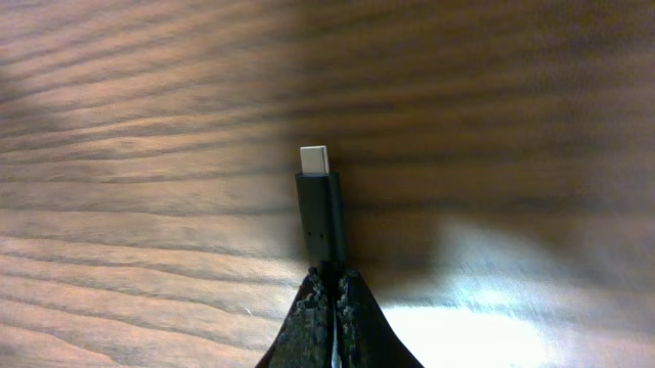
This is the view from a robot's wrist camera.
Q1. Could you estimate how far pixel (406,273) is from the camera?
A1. Roughly 9.1cm from the viewpoint.

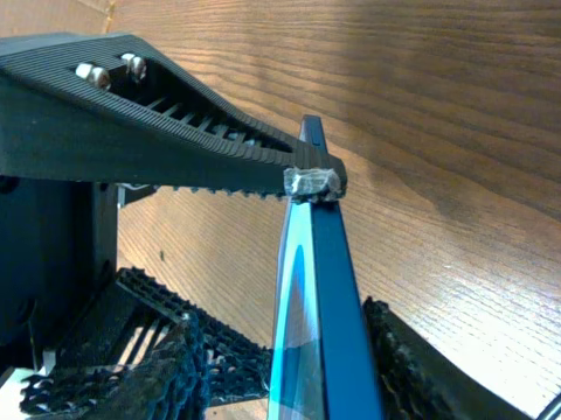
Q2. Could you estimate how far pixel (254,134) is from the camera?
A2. Roughly 10.0cm from the viewpoint.

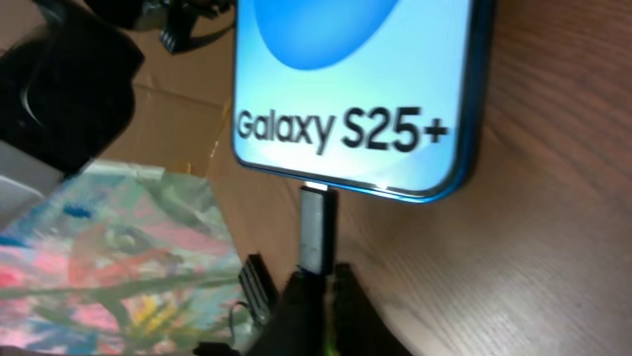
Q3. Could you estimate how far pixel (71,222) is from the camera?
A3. Roughly 79.1cm from the viewpoint.

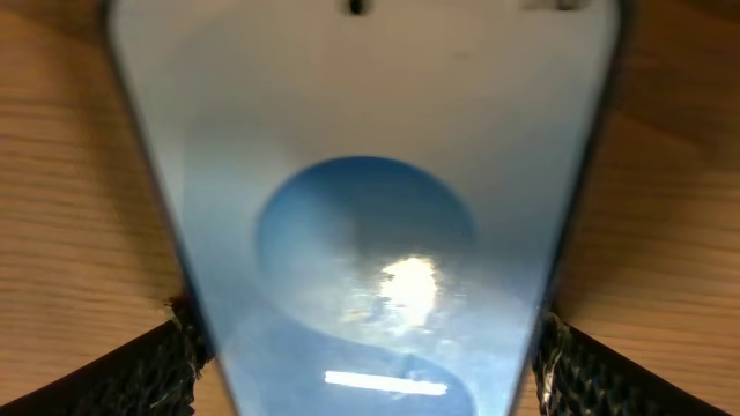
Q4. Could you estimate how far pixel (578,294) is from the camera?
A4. Roughly 8.6cm from the viewpoint.

